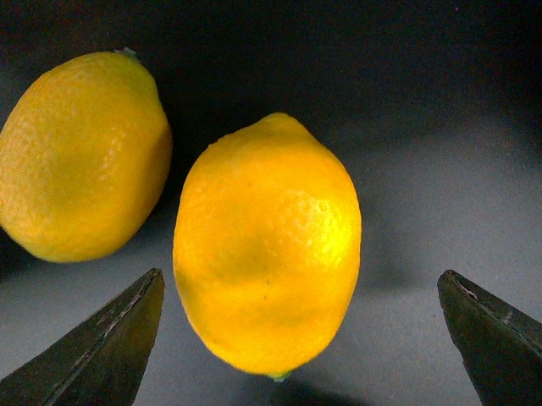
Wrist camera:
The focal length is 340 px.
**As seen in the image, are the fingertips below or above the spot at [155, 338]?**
The fingertips appear above the spot at [155, 338] in the image.

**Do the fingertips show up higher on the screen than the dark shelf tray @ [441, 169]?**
No.

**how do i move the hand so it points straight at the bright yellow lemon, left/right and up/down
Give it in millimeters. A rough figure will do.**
Aiming the tool tip at the bright yellow lemon without moving forward requires 9 millimetres left and 15 millimetres up.

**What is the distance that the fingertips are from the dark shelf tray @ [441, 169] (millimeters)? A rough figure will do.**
The straight-line distance between the gripper tips and the dark shelf tray is 85 millimetres.

